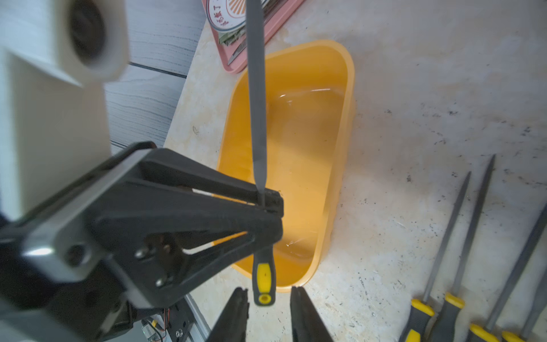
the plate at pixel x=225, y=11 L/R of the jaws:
left
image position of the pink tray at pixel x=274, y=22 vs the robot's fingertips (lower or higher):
higher
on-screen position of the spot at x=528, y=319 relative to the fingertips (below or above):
below
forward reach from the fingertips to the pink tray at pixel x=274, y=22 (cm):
33.1
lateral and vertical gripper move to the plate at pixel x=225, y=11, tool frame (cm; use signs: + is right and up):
-8.6, 18.5
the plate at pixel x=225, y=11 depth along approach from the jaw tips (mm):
376
